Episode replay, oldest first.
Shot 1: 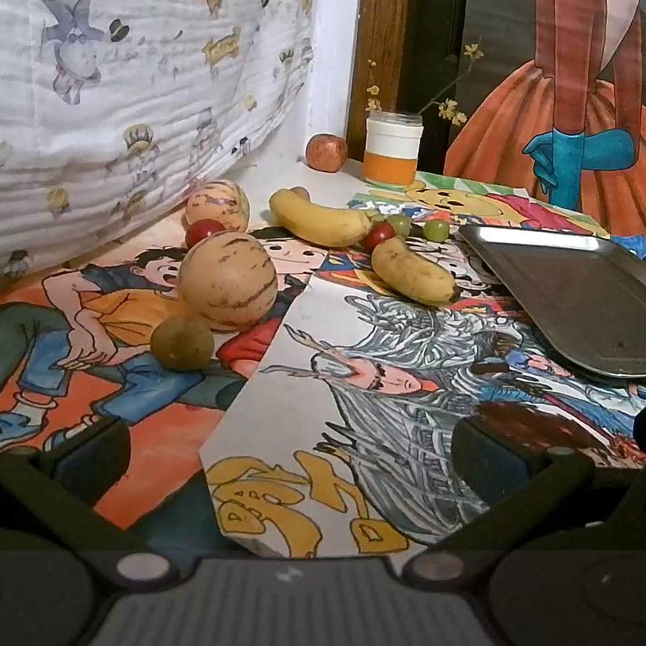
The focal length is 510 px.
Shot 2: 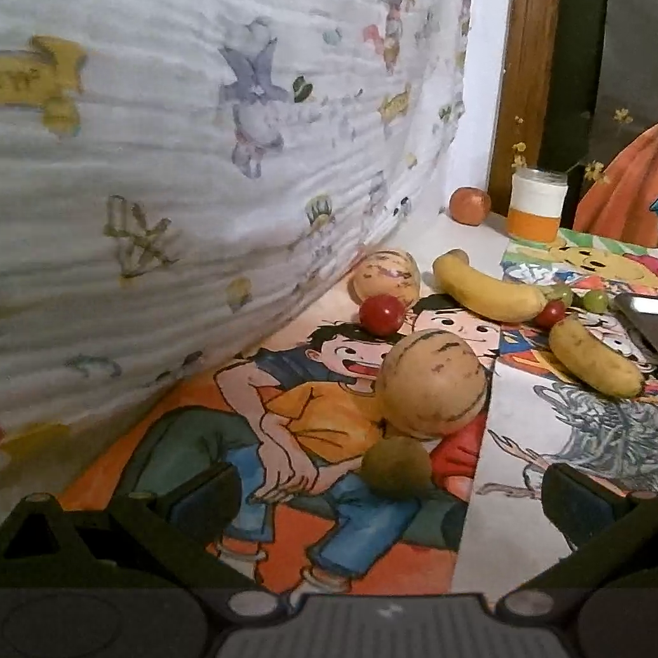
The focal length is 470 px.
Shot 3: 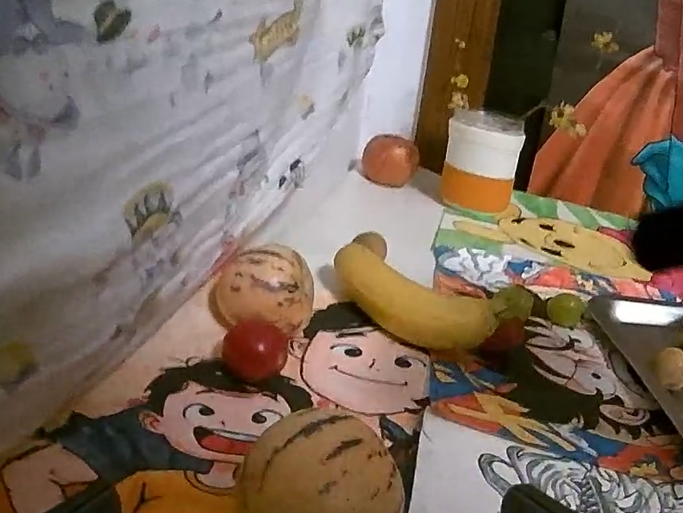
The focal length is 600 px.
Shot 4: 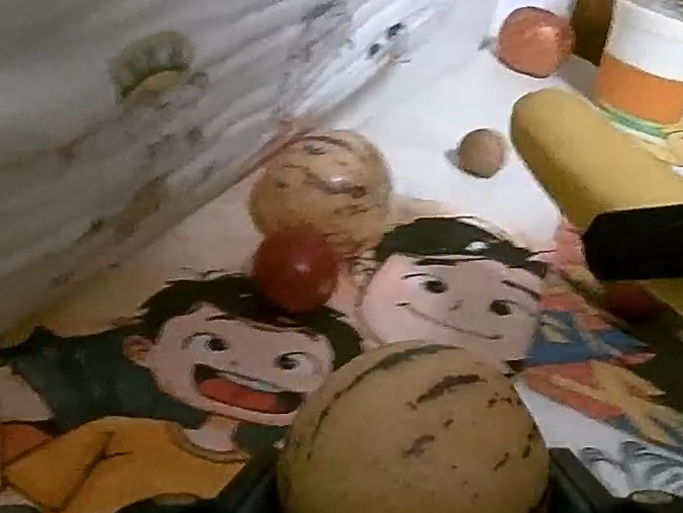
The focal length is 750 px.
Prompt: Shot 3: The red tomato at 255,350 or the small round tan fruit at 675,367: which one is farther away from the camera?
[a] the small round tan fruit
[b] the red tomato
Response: a

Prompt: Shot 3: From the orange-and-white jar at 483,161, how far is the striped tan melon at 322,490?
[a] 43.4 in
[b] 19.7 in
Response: b

